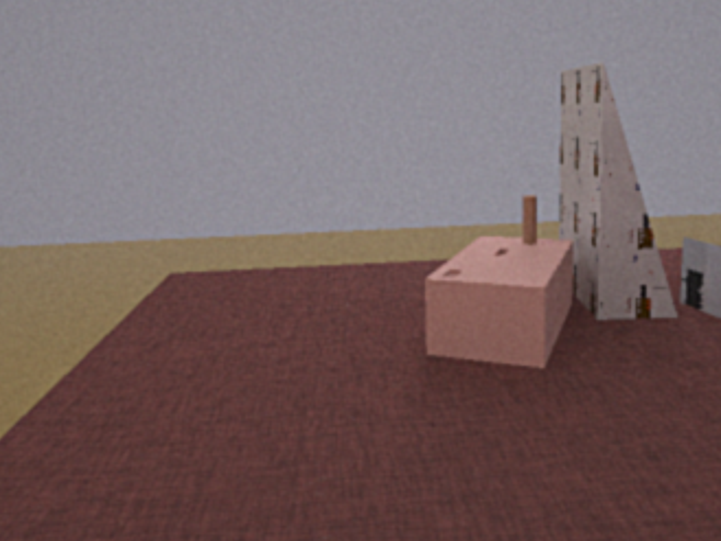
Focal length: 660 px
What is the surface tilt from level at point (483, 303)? 90 degrees
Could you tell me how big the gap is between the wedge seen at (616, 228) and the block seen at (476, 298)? 0.3 inches
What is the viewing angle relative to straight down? 76 degrees
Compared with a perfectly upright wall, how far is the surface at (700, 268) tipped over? 0 degrees
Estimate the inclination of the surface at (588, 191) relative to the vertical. 0 degrees
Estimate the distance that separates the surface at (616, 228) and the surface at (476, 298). 5.1 inches
